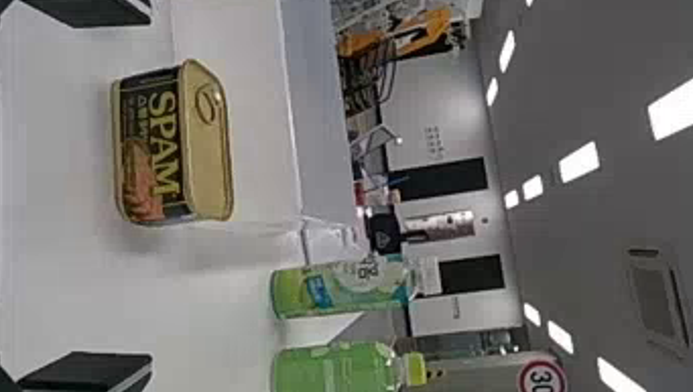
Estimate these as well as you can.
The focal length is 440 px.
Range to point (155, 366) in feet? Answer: 1 ft
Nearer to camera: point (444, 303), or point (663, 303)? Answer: point (663, 303)
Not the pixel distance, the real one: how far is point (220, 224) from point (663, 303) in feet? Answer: 13 ft
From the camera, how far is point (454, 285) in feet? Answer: 24 ft
